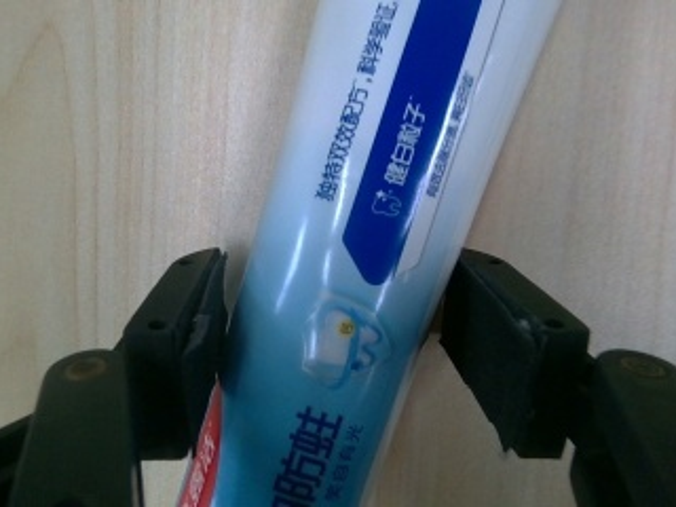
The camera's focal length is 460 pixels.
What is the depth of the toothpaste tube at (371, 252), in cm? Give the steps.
Physical size ≈ 3.3 cm
Edge pixels: (260, 221), (448, 274)
Apparent size = √((448 − 260)² + (274 − 221)²) = 195 px
Depth = focal length × physical size ÷ apparent size = 460 × 3.3 ÷ 195 = 7.8 cm
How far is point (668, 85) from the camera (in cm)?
10.5
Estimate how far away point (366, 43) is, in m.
0.073
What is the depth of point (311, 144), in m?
0.076
